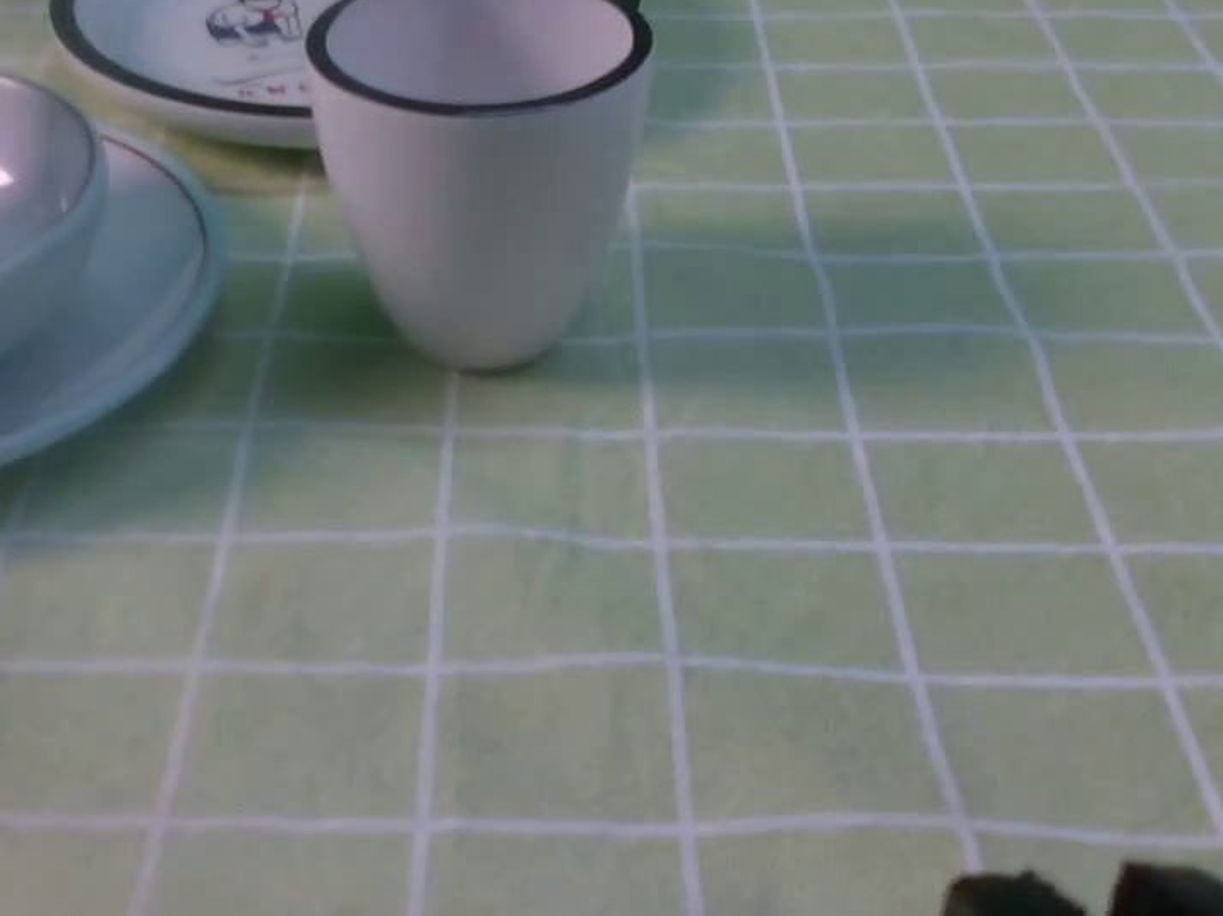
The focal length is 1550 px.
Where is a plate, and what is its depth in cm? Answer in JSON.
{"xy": [185, 12], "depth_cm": 52.9}
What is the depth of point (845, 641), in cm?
31.6
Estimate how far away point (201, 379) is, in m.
0.385
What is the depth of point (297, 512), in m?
0.347
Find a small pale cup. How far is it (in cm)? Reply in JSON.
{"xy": [483, 72], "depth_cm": 37.7}
